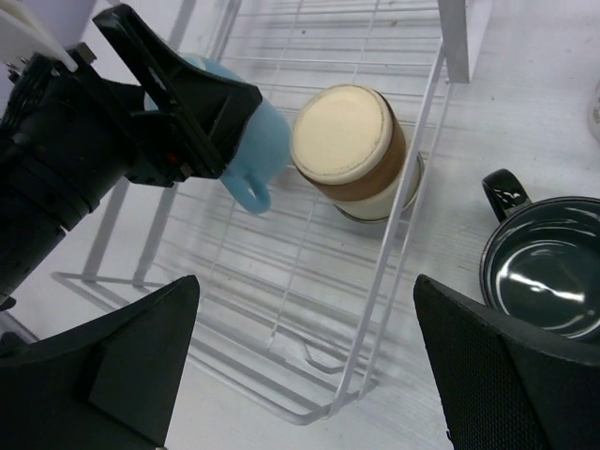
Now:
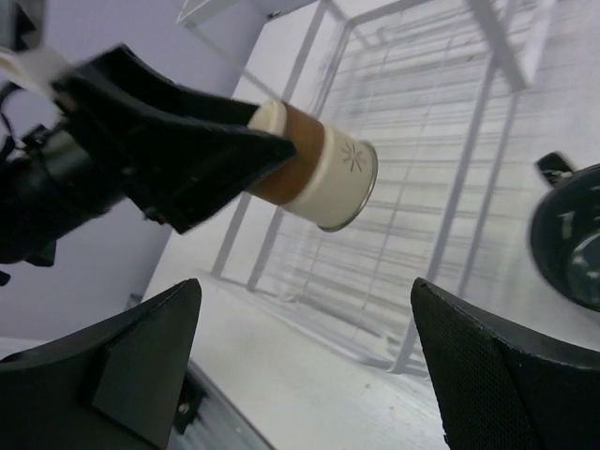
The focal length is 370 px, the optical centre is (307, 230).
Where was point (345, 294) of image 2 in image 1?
[259, 290]
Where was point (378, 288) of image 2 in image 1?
[297, 284]
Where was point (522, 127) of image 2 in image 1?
[452, 115]
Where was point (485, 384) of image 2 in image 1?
on the gripper
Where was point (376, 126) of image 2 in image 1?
[288, 89]
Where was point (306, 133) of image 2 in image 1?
moved
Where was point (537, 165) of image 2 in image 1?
[487, 179]
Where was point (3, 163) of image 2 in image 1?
moved
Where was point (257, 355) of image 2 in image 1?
hidden
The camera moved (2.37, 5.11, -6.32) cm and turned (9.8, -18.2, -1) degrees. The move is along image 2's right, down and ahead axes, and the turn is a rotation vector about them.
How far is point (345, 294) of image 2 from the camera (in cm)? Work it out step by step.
Match in image 1: (259, 290)
Lens distortion: small
With the camera's turn undone = (259, 290) rotated by (-9.8, 18.2, 1) degrees = (377, 359)
Disparity in y = 359 - 294 = 65 px
Pixels from centre = 359 - 230 = 129 px
Depth = (focal length × move down - pixels from centre × move ahead) / disparity = (370 × 5.11 - 129 × (-6.32)) / 65 = (1890.7 - (-815.28)) / 65 = 2705.98 / 65 = 41.6 cm
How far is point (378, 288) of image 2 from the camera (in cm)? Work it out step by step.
Match in image 1: (297, 284)
Lens distortion: small
With the camera's turn undone = (297, 284) rotated by (-9.8, 18.2, 1) degrees = (418, 356)
Disparity in y = 356 - 288 = 68 px
Pixels from centre = 356 - 230 = 126 px
Depth = (focal length × move down - pixels from centre × move ahead) / disparity = (370 × 5.11 - 126 × (-6.32)) / 68 = (1890.7 - (-796.32)) / 68 = 2687.02 / 68 = 39.5 cm
